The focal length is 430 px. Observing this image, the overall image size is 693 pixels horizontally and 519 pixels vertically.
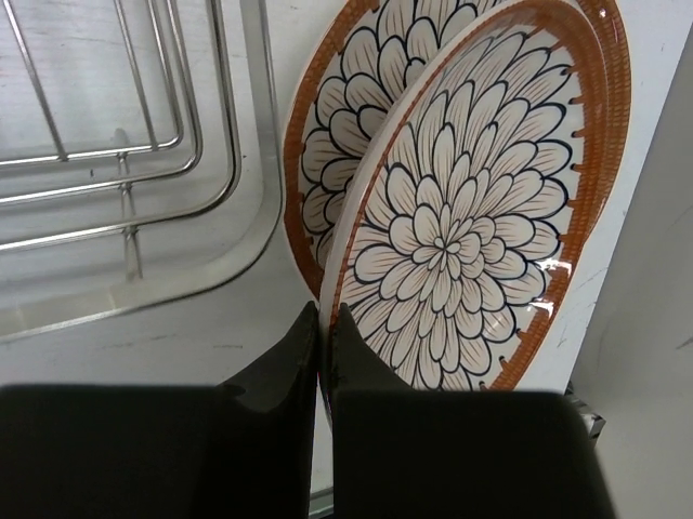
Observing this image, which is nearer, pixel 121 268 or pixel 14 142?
pixel 14 142

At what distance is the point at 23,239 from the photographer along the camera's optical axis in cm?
17.3

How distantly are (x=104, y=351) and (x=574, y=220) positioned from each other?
25.4cm

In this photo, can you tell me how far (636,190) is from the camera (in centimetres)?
38.3

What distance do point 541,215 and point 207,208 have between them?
0.172 meters

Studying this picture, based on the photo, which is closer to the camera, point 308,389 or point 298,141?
point 308,389

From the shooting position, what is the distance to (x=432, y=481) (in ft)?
0.096

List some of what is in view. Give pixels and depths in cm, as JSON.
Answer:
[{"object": "rack", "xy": [265, 162], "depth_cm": 20.0}, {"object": "brown-rimmed petal plate", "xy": [466, 217], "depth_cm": 20.8}]

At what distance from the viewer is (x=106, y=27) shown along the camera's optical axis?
0.156 metres

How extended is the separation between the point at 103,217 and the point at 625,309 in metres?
0.445

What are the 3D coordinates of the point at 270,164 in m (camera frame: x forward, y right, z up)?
(0.201, -0.036, 0.048)

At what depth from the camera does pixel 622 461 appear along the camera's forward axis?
43.2cm

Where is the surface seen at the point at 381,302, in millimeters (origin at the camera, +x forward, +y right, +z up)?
(177, 14, -15)

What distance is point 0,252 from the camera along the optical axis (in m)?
0.171

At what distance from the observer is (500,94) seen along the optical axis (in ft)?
0.606

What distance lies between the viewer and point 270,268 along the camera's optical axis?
0.729ft

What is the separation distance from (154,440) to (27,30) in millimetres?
180

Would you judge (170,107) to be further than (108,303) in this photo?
No
